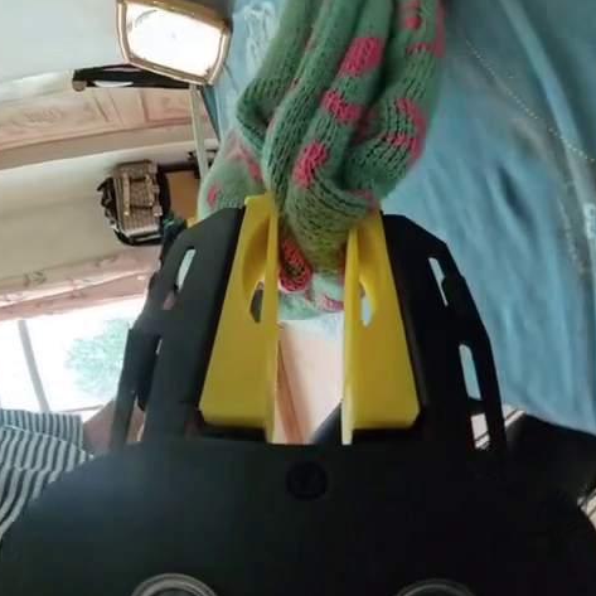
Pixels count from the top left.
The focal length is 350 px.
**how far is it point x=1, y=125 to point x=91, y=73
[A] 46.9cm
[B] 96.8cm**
[B] 96.8cm

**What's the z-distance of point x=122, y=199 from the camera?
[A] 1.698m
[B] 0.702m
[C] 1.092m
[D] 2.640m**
[D] 2.640m

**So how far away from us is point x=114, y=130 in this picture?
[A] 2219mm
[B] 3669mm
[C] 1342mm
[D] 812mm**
[A] 2219mm

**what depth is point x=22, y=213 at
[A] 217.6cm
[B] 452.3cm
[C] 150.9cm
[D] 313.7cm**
[D] 313.7cm

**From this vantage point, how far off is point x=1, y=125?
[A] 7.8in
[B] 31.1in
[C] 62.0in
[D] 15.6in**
[C] 62.0in

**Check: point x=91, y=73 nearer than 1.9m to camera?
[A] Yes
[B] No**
[A] Yes

